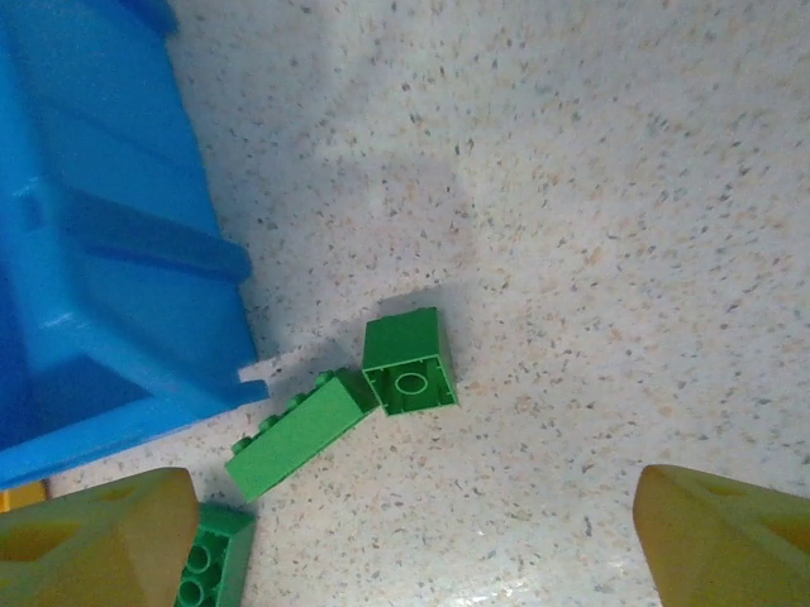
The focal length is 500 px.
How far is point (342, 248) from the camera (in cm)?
23.2
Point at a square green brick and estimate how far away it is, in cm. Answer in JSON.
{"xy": [409, 361], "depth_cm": 18.9}
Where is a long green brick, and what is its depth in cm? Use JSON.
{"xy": [300, 433], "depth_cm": 19.9}
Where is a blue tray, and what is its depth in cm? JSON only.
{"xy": [87, 254], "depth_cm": 14.2}
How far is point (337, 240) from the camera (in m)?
0.23
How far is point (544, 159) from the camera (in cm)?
21.4
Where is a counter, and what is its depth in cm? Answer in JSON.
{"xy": [608, 191], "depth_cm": 20.8}
